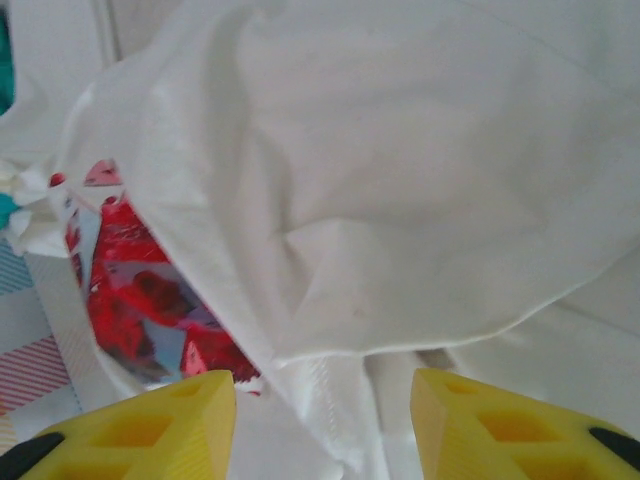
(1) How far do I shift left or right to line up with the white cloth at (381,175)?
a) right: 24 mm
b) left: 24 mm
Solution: a)
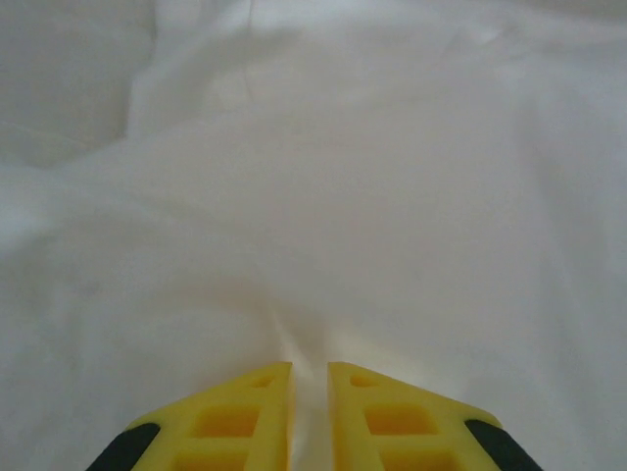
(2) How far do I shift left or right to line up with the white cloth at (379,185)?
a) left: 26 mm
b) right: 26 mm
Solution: b)
